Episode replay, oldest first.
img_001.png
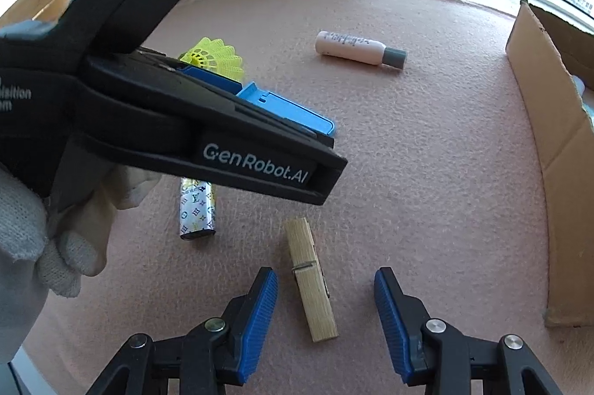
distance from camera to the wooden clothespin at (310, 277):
4.7 inches
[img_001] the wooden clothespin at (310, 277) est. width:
0.5 inches
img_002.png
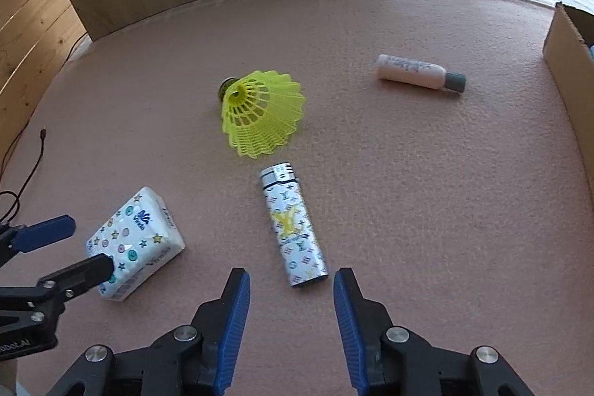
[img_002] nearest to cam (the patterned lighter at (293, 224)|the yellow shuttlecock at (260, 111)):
the patterned lighter
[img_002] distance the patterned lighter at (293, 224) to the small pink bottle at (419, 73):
5.8 inches
